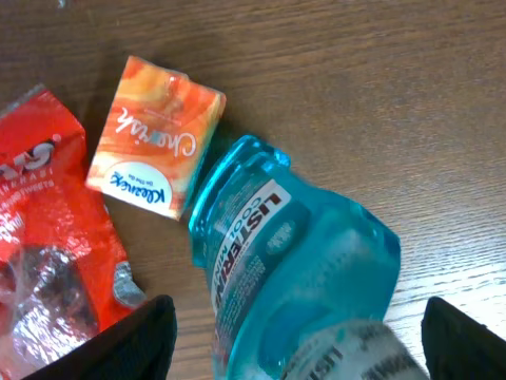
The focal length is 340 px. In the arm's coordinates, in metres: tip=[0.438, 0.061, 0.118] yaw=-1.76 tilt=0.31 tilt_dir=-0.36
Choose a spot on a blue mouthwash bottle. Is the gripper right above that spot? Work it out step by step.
Blue mouthwash bottle: pixel (290, 263)
Spot straight below the gripper: (295, 314)
Offset right in the picture ≈ -0.001 m
Offset up in the picture ≈ 0.011 m
Picture right, in the arm's axes = (cos(yaw), sin(yaw)) = (cos(-1.76), sin(-1.76)) = (-0.188, -0.982)
Picture up, in the arm's axes = (-sin(yaw), cos(yaw)) = (0.982, -0.188)
Move = offset right · picture right + offset up · picture up = -0.001 · (-0.188, -0.982) + 0.011 · (0.982, -0.188) = (0.011, -0.001) m
Target = tip + move = (0.438, 0.061) + (0.011, -0.001) = (0.449, 0.060) m
Distance to move = √(0.011² + (-0.001)²) = 0.011 m
Lined up (within 0.02 m)? 0.011 < 0.02, so yes
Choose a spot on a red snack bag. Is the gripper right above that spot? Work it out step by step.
Red snack bag: pixel (25, 221)
Spot straight below the gripper: (295, 314)
Offset right in the picture ≈ -0.139 m
Offset up in the picture ≈ 0.007 m
Picture right, in the arm's axes = (cos(yaw), sin(yaw)) = (cos(-1.76), sin(-1.76)) = (-0.188, -0.982)
Picture up, in the arm's axes = (-sin(yaw), cos(yaw)) = (0.982, -0.188)
Move = offset right · picture right + offset up · picture up = -0.139 · (-0.188, -0.982) + 0.007 · (0.982, -0.188) = (0.033, 0.135) m
Target = tip + move = (0.438, 0.061) + (0.033, 0.135) = (0.471, 0.196) m
Distance to move = √(0.033² + 0.135²) = 0.139 m
Lined up (within 0.02 m)? 0.139 ≥ 0.02, so no
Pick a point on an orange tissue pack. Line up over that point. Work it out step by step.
Orange tissue pack: pixel (156, 137)
Spot straight below the gripper: (295, 314)
Offset right in the picture ≈ -0.072 m
Offset up in the picture ≈ 0.051 m
Picture right, in the arm's axes = (cos(yaw), sin(yaw)) = (cos(-1.76), sin(-1.76)) = (-0.188, -0.982)
Picture up, in the arm's axes = (-sin(yaw), cos(yaw)) = (0.982, -0.188)
Move = offset right · picture right + offset up · picture up = -0.072 · (-0.188, -0.982) + 0.051 · (0.982, -0.188) = (0.064, 0.061) m
Target = tip + move = (0.438, 0.061) + (0.064, 0.061) = (0.502, 0.122) m
Distance to move = √(0.064² + 0.061²) = 0.088 m
Lined up before moving (within 0.02 m)? 0.088 ≥ 0.02, so no
